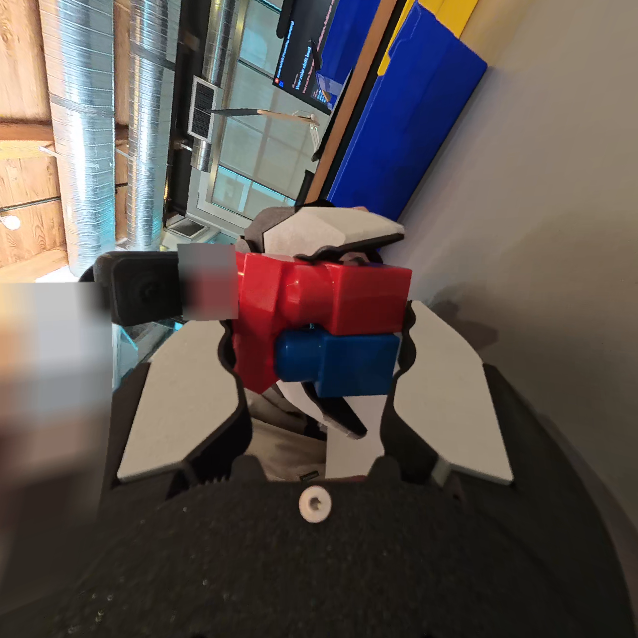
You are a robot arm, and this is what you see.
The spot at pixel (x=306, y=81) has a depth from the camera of 315.6 centimeters.
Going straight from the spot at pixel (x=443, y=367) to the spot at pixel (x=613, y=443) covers 6.3 centimeters.
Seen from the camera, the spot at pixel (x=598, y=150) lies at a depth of 13.4 centimeters.
